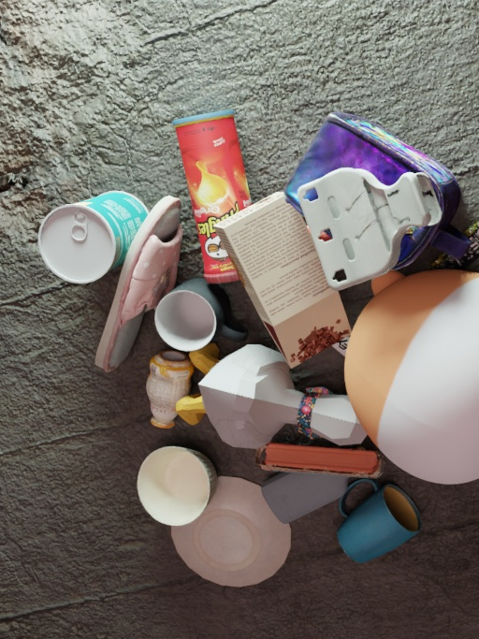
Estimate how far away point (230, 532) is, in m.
1.294
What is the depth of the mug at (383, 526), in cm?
124.9
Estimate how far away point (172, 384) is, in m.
1.202
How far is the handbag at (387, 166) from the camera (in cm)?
105.2
